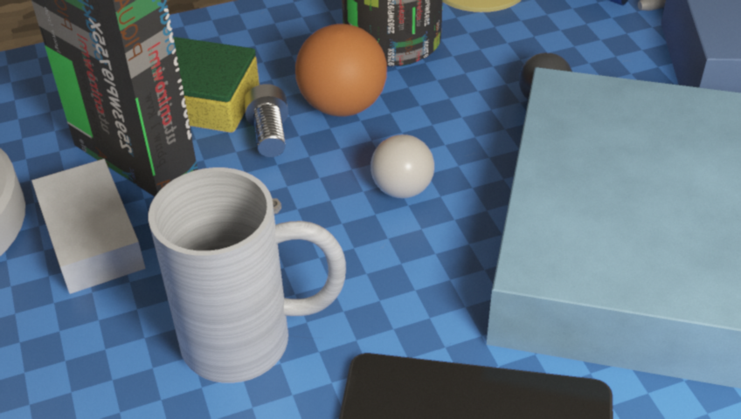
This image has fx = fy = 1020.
Query: Estimate how far from the lens the mug seen at (233, 281) is. A rough figure will do.
Result: 53 cm
Query: For the log: distance between the bolt seen at (267, 118) and the mug seen at (233, 281)? A rough figure will do.
Result: 21 cm
Query: Please report the distance between the lens and the ball seen at (341, 70). A rough figure will do.
Result: 71 cm
Query: What's the distance to the block seen at (88, 225) from the camera position? A rough figure will do.
Result: 65 cm
Query: Is distance camera to pixel (362, 413) smaller than 30 cm? Return a boolean.
Result: False
Query: What's the camera depth reading for pixel (725, 244)? A rough figure will do.
Result: 59 cm
